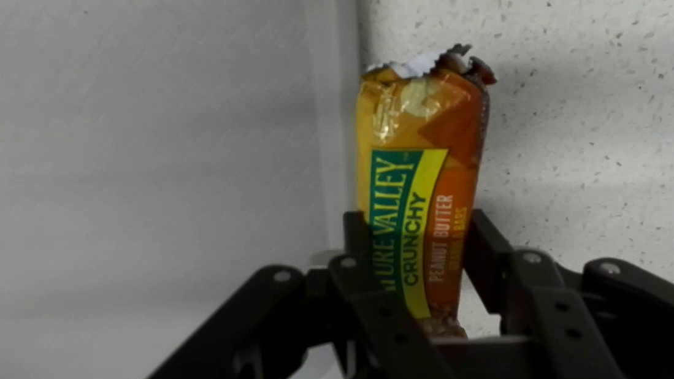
<question>Estimate the camera's range to the spot at (609, 101).</question>
<answer>Approx. 22.1 cm.</answer>
<question>Which sits further from the lens, the bar near (414, 159) or the spot at (271, 165)?</question>
<answer>The spot at (271, 165).</answer>
<question>I'm trying to tell which is farther from the camera, the spot at (582, 114) or the spot at (107, 316).</question>
<answer>The spot at (107, 316).</answer>
<question>What's the distance between the spot at (107, 316) and the bar near (414, 159)?</question>
<answer>Approx. 21.5 cm.</answer>
